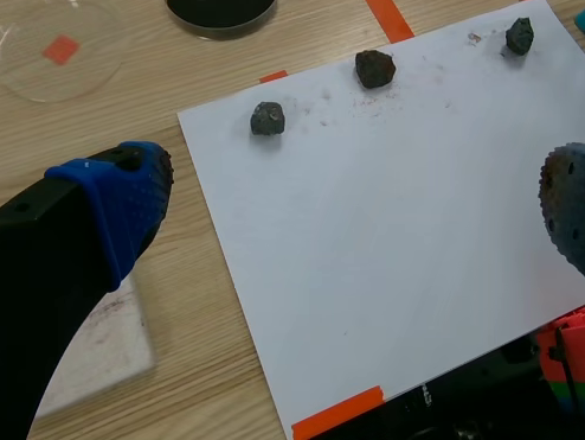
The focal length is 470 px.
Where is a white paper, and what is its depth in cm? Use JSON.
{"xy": [390, 253], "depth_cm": 27.7}
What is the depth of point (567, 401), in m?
0.248
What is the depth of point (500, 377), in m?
0.251
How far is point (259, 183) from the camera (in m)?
0.294
